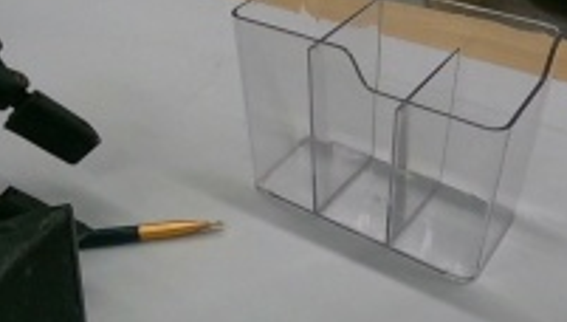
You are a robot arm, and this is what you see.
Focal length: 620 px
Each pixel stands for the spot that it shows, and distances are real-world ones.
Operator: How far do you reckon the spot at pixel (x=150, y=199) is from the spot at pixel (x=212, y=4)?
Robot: about 9.6 in
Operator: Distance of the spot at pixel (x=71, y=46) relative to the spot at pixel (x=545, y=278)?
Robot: about 14.7 in
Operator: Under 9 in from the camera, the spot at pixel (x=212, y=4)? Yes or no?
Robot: no
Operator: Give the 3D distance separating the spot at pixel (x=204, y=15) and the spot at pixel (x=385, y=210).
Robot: about 11.3 in
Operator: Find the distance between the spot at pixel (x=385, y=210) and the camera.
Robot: about 10.8 in
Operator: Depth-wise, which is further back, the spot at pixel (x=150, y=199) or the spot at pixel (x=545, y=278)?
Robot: the spot at pixel (x=150, y=199)
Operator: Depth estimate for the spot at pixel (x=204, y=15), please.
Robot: about 19.8 in
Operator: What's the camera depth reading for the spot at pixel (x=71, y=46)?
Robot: about 18.7 in
